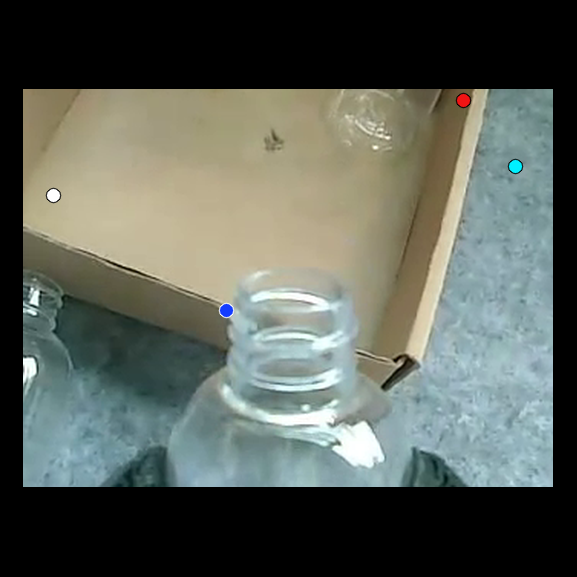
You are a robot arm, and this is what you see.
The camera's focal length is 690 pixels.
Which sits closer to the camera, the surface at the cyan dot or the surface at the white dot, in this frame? Should be the surface at the white dot.
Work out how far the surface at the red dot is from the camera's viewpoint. The surface at the red dot sits about 26.7 cm away.
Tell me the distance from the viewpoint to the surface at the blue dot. Roughly 20.5 cm from the viewpoint.
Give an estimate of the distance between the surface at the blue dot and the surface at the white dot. ~9.2 cm
